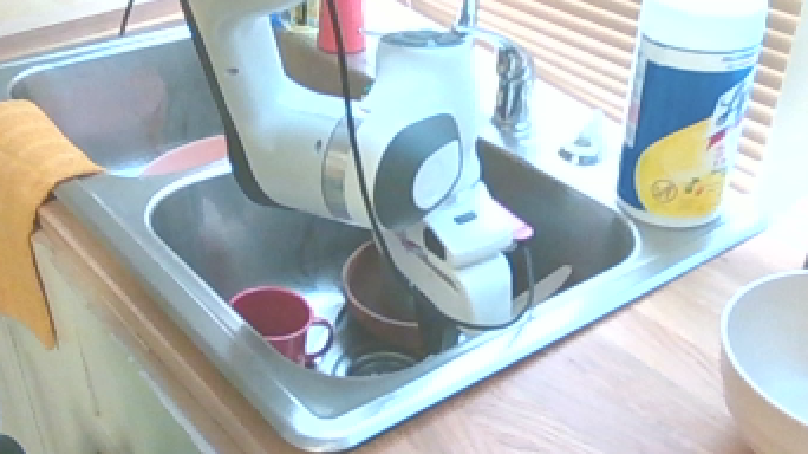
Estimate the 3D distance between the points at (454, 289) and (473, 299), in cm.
3.6
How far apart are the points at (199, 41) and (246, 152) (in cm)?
10.5
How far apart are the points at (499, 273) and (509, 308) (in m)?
0.04
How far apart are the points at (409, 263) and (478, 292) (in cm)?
12.1
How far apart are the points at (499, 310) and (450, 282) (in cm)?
5.3
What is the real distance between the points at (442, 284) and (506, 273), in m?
0.07
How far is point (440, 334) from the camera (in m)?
0.90
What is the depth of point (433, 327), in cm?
91.3
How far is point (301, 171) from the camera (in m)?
0.71
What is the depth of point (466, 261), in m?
0.77
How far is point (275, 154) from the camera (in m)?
0.72
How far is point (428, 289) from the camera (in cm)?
87.1
